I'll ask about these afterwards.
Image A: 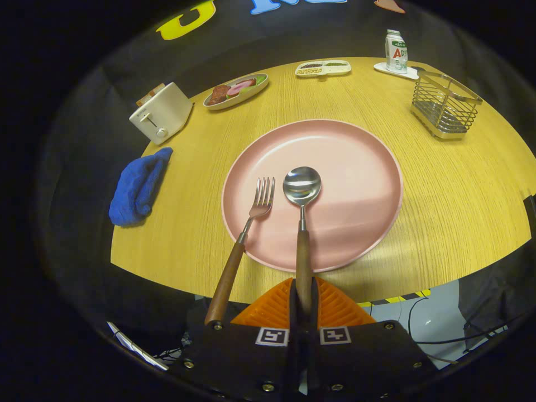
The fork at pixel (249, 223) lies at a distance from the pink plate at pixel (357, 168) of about 14.9 cm.
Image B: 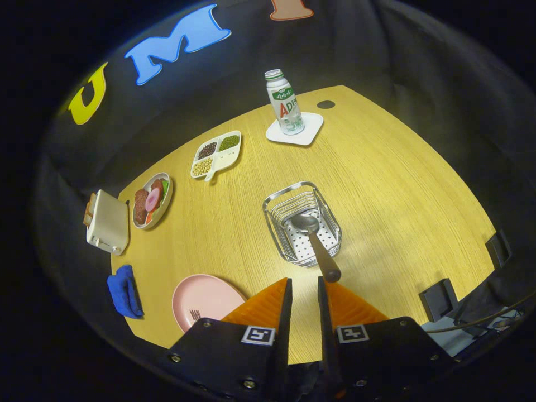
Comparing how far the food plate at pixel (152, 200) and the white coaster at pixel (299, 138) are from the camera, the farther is the food plate.
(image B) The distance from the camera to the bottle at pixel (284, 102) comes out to 36.3 cm.
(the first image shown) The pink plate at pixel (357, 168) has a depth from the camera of 19.8 cm.
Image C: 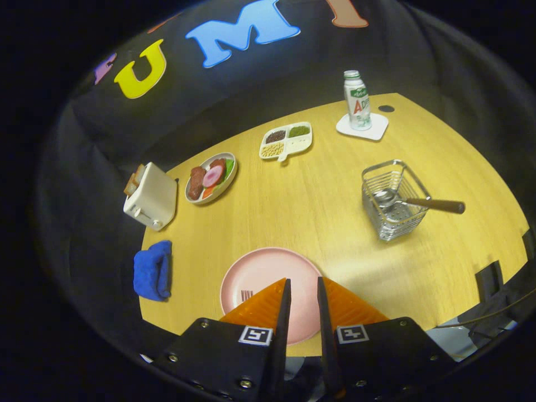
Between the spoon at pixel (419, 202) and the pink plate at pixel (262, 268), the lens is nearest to the spoon.
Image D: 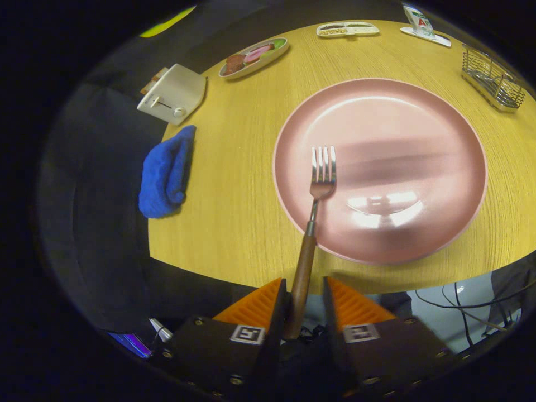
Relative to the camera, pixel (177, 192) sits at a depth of 33.6 cm.
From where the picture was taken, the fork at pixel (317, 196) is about 16.7 cm away.
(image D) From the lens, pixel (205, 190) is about 30.5 cm away.
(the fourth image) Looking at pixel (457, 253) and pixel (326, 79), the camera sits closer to pixel (457, 253).
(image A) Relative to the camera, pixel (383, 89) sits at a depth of 27.0 cm.
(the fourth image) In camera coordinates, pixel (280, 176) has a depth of 17.9 cm.
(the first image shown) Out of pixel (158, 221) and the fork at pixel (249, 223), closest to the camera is the fork at pixel (249, 223).
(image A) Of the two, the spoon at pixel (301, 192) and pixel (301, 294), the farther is the spoon at pixel (301, 192).
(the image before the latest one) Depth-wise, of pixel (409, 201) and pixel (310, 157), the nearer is pixel (409, 201).
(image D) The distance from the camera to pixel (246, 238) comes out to 23.4 cm.
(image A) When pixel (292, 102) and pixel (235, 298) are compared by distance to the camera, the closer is pixel (235, 298).
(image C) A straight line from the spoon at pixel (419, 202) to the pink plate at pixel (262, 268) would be 29.3 cm long.
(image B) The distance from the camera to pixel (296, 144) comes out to 42.8 cm.
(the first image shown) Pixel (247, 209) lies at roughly 23.1 cm from the camera.
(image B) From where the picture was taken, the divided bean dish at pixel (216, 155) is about 49.8 cm away.
